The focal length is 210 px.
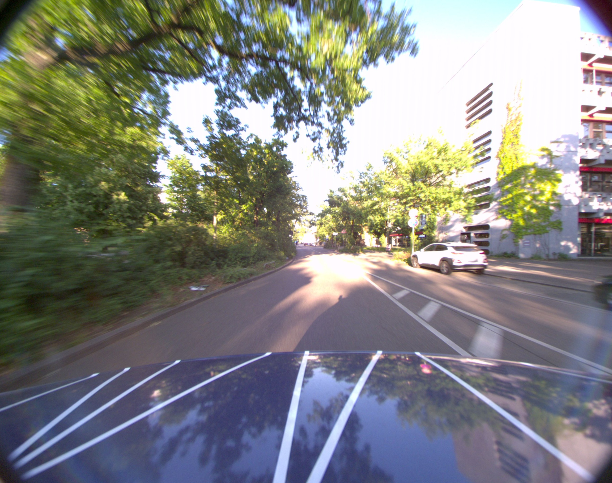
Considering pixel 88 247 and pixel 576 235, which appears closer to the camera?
pixel 88 247

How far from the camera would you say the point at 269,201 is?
16433 mm

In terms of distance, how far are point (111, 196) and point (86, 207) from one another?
1.66 metres

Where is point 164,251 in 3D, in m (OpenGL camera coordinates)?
(-4.80, -0.27, -7.23)

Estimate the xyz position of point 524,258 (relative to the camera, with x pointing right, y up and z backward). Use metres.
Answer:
(16.79, -1.14, -16.64)

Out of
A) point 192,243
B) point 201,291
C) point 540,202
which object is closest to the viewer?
point 201,291

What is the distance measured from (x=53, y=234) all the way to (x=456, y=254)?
12867 mm

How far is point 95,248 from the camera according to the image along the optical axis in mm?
4287

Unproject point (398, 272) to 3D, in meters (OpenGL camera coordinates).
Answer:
(4.89, -1.53, -11.46)

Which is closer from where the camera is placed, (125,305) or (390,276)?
(125,305)

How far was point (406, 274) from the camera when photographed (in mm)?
10743

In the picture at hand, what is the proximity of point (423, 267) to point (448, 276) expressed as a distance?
2.10m

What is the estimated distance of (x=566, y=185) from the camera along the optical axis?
54.8 feet

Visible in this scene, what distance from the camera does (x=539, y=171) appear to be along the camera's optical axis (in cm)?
1654

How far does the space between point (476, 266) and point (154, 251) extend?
42.5ft

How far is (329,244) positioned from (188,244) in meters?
45.6

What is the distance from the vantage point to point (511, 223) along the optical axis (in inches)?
680

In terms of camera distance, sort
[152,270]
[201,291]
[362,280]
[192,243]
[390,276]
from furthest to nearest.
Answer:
[390,276] → [362,280] → [192,243] → [201,291] → [152,270]

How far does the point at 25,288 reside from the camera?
109 inches

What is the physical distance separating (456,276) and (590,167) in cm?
1921

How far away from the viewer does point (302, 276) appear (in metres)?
10.4

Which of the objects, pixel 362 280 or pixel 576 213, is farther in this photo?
pixel 576 213

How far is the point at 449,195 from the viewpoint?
41.1 feet
